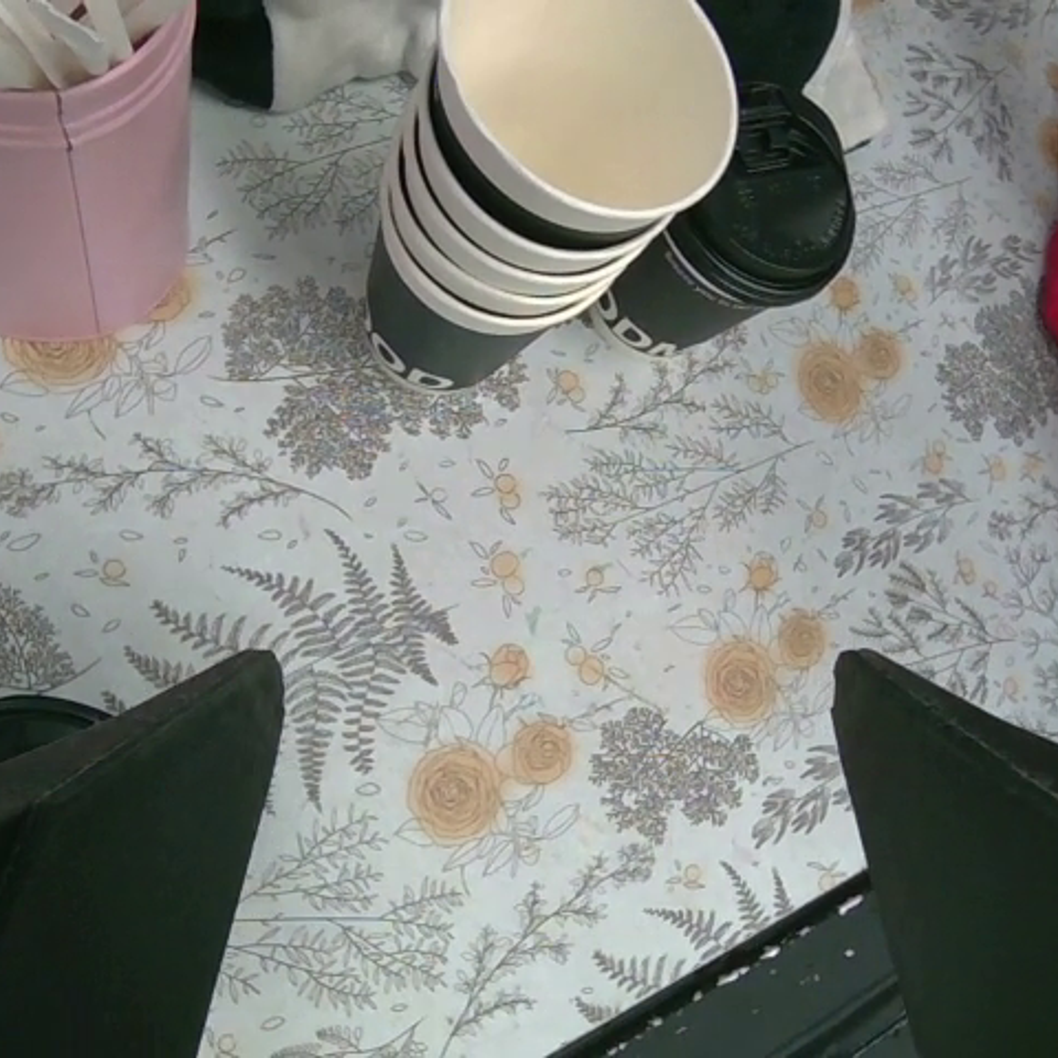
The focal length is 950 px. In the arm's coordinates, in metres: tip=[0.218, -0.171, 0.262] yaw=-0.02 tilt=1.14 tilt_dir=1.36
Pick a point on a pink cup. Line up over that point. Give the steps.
Pink cup: at (23, 181)
Spot straight below the gripper: (319, 718)
Offset right in the image ≈ -0.108 m
Offset up in the image ≈ 0.139 m
Image right, in the arm's axes = (cos(yaw), sin(yaw)) = (cos(-0.02), sin(-0.02)) = (1.000, -0.020)
Image up, in the arm's axes = (-sin(yaw), cos(yaw)) = (0.020, 1.000)
Move = offset right × image right + offset up × image up = -0.108 × (1.000, -0.020) + 0.139 × (0.020, 1.000) = (-0.105, 0.141) m
Target = tip + move = (0.218, -0.171) + (-0.105, 0.141) = (0.113, -0.030) m
Distance to move = √((-0.105)² + 0.141²) = 0.176 m
Lined up before the move (within 0.02 m)? 0.176 ≥ 0.02, so no
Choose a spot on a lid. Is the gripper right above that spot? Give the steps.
Lid: at (774, 219)
Spot straight below the gripper: (319, 718)
Offset right in the image ≈ 0.140 m
Offset up in the image ≈ 0.188 m
Image right, in the arm's axes = (cos(yaw), sin(yaw)) = (cos(-0.02), sin(-0.02)) = (1.000, -0.020)
Image up, in the arm's axes = (-sin(yaw), cos(yaw)) = (0.020, 1.000)
Move = offset right × image right + offset up × image up = 0.140 × (1.000, -0.020) + 0.188 × (0.020, 1.000) = (0.144, 0.185) m
Target = tip + move = (0.218, -0.171) + (0.144, 0.185) = (0.362, 0.014) m
Distance to move = √(0.144² + 0.185²) = 0.234 m
Lined up (within 0.02 m)? 0.234 ≥ 0.02, so no
